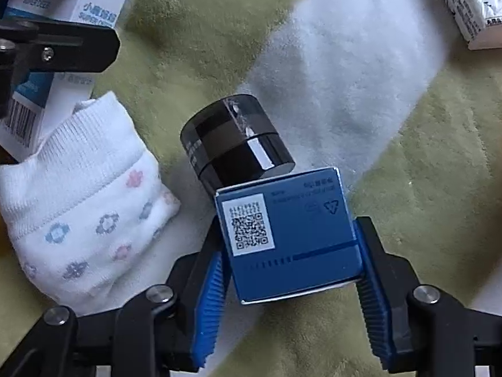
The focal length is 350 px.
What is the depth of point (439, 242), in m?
0.131
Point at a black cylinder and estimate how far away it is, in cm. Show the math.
Pixel: (233, 143)
Endpoints: (194, 170), (272, 124)
Size in pixels = sqrt((272 - 194)^2 + (170 - 124)^2) = 91 px
Physical size: about 3.3 cm
Distance = focal length * physical size / size in pixels = 350 * 3.3 / 91 = 12.7 cm
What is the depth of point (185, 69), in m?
0.151
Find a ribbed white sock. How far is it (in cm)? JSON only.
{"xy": [89, 201], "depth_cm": 9.9}
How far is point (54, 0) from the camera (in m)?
0.110
